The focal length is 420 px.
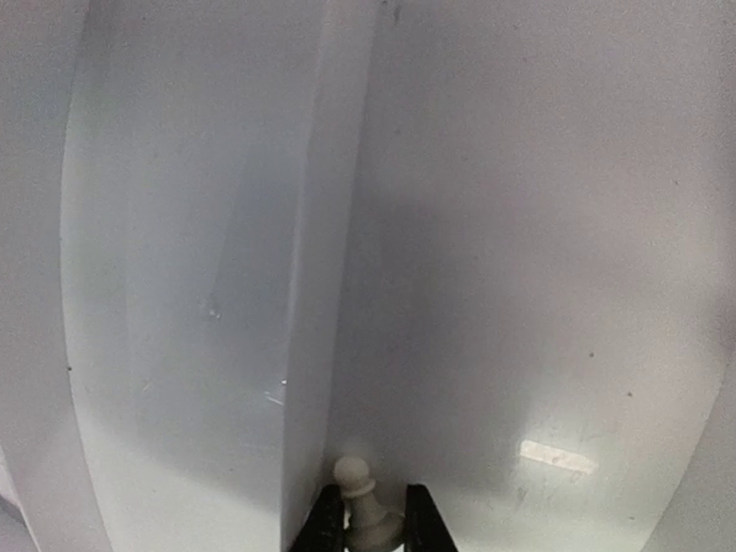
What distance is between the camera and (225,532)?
0.334 ft

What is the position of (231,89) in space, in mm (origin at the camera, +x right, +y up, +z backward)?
(-29, 40, -80)

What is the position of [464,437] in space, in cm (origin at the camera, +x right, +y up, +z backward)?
(2.2, -3.6, -8.7)

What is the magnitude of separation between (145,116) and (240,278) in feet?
0.15

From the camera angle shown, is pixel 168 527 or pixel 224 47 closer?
pixel 224 47

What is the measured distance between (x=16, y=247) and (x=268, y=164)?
0.07 metres

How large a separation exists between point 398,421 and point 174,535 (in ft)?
0.29

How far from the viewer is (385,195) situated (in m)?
0.08

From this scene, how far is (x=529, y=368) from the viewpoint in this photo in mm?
82

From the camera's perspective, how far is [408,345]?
8.5 cm

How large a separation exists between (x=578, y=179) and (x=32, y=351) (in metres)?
0.14

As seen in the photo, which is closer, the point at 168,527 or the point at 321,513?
the point at 321,513

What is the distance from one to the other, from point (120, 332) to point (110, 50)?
0.07 metres

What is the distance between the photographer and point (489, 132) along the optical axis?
7.5cm

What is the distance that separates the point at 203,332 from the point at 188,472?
0.04 m

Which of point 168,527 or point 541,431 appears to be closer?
point 541,431

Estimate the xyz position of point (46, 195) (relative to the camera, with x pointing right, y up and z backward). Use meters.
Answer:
(-0.083, 0.022, -0.085)

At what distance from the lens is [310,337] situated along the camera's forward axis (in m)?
0.09

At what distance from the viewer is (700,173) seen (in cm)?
7.0

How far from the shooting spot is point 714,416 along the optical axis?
76mm

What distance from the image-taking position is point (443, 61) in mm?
74
